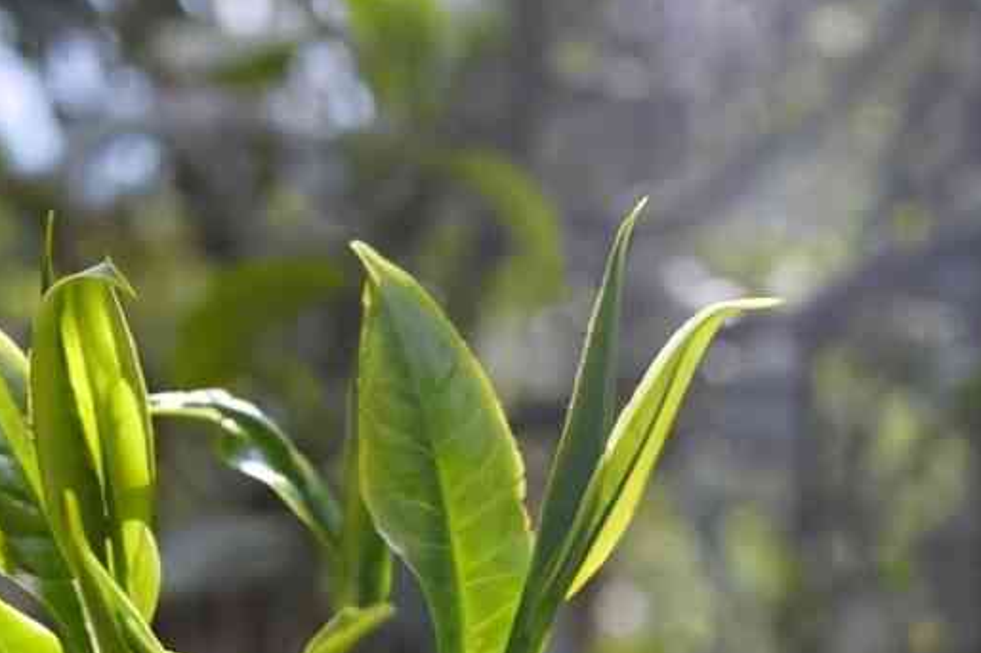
Operator: Say the depth of the sunlit leaf at <577, 455>.
[1] 0.188 m [2] 0.372 m [3] 0.095 m
Robot: [2]
Operator: What is the longest dimension of the sunlit leaf at <577, 455>?
[1] 0.213 m [2] 0.073 m [3] 0.124 m
Robot: [2]
Operator: What's the distance to the green tea leaf at <439, 472> from the camera position?
[1] 0.722 m [2] 1.403 m [3] 0.371 m
Robot: [3]
